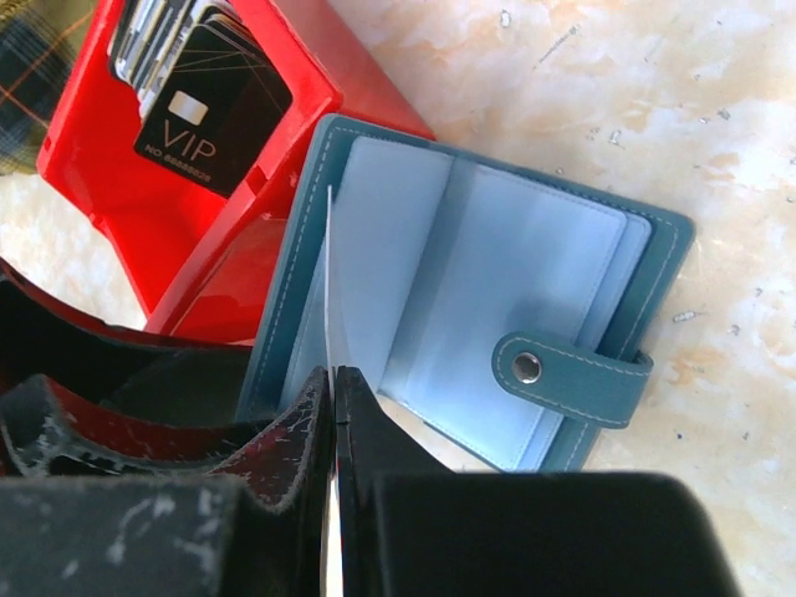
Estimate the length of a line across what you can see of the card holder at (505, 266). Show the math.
Actual size ≈ 11.4 cm
Edge pixels: (278, 262), (649, 364)
Size in pixels = √((649 − 278)² + (364 − 262)²) = 385 px
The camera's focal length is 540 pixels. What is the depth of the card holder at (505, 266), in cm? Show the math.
Distance = focal length × actual size / size in pixels = 540 × 11.4 / 385 = 16.0 cm
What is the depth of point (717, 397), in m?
0.16
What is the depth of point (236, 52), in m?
0.17
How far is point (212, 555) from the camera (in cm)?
3.1
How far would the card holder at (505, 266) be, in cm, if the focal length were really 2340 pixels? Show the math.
Distance = focal length × actual size / size in pixels = 2340 × 11.4 / 385 = 69.3 cm
